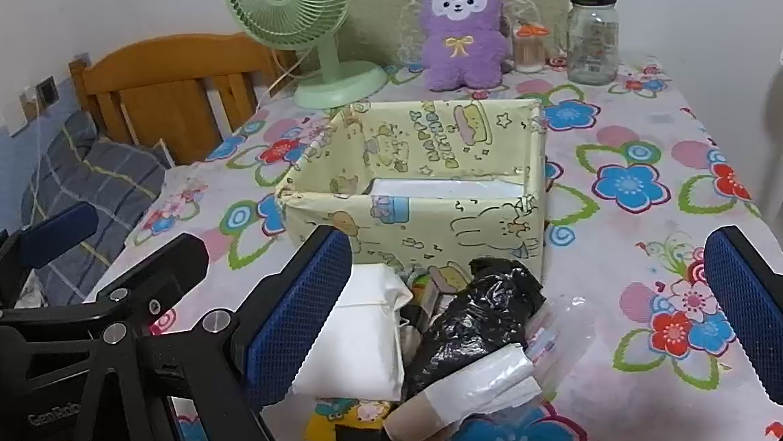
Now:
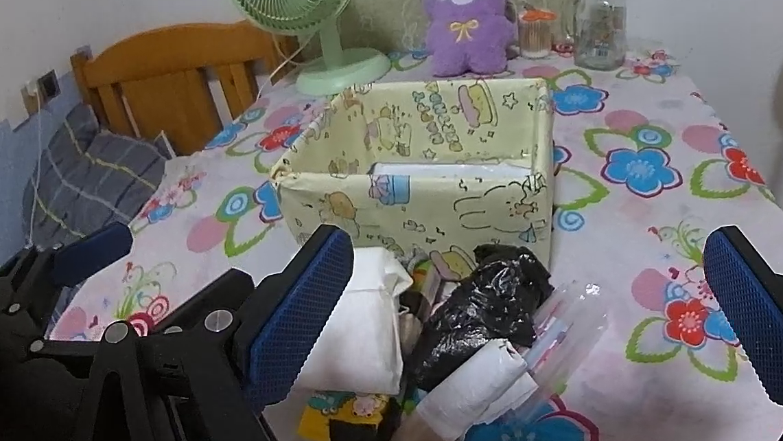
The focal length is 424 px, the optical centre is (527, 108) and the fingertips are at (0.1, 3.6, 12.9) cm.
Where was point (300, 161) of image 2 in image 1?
[303, 179]
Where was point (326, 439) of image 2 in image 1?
out of view
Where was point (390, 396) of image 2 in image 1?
[392, 403]
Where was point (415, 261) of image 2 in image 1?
[414, 276]
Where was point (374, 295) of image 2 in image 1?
[376, 308]
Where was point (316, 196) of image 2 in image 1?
[319, 215]
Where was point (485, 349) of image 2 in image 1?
[480, 357]
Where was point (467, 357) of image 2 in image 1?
[464, 364]
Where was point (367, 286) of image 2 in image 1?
[369, 301]
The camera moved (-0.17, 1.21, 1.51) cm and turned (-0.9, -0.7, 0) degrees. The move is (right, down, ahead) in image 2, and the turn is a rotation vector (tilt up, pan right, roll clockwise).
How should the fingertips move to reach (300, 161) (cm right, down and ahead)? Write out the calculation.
Same point in image 1: (303, 179)
Lens distortion: too large to triangulate
Depth by eye ≈ 29.8 cm
Right of the camera ≈ -17.9 cm
Down from the camera ≈ 4.1 cm
From the fingertips = (right, down, depth) - fingertips = (-17.9, 4.1, 29.8) - (0.1, 3.6, 12.9) = (-18.0, 0.5, 16.9) cm
Between the fingers? no
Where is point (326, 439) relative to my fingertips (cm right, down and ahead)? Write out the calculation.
Same point in image 1: out of view, so can't triangulate
Depth by eye ≈ 15.7 cm
Right of the camera ≈ -10.9 cm
Down from the camera ≈ 18.0 cm
From the fingertips = (right, down, depth) - fingertips = (-10.9, 18.0, 15.7) - (0.1, 3.6, 12.9) = (-11.0, 14.4, 2.8) cm
Between the fingers? no
